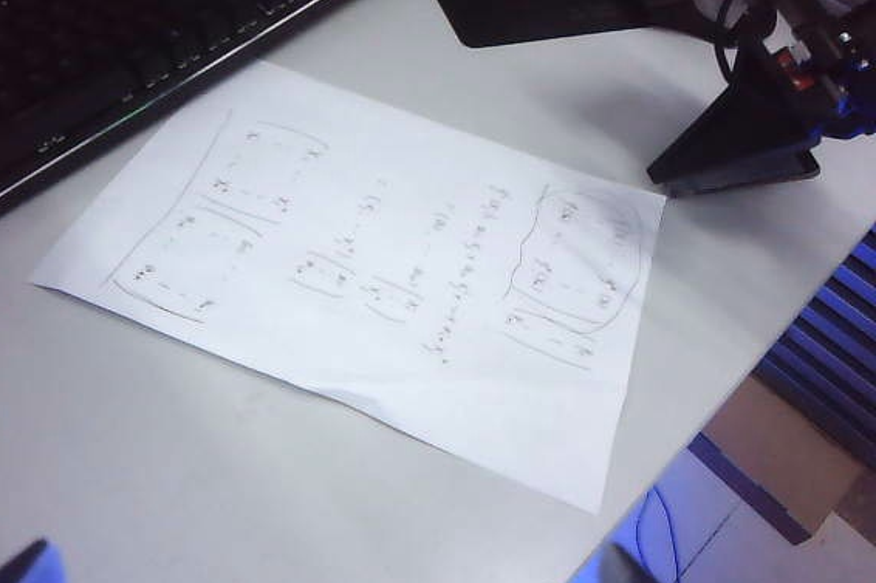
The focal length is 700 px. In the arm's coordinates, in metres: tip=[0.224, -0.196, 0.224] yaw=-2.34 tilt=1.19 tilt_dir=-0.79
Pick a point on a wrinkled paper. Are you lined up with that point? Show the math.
Wrinkled paper: pixel (366, 260)
Spot straight below the gripper: below the picture
Offset right in the picture ≈ 0.001 m
Offset up in the picture ≈ 0.216 m
Picture right, in the arm's axes = (cos(yaw), sin(yaw)) = (cos(-2.34), sin(-2.34)) = (-0.696, -0.718)
Picture up, in the arm's axes = (-sin(yaw), cos(yaw)) = (0.718, -0.696)
Move = offset right × picture right + offset up × picture up = 0.001 × (-0.696, -0.718) + 0.216 × (0.718, -0.696) = (0.154, -0.151) m
New position = tip + move = (0.224, -0.196) + (0.154, -0.151) = (0.378, -0.347) m
Distance to move = √(0.154² + (-0.151)²) = 0.216 m
Lined up (within 0.02 m)? 0.216 ≥ 0.02, so no
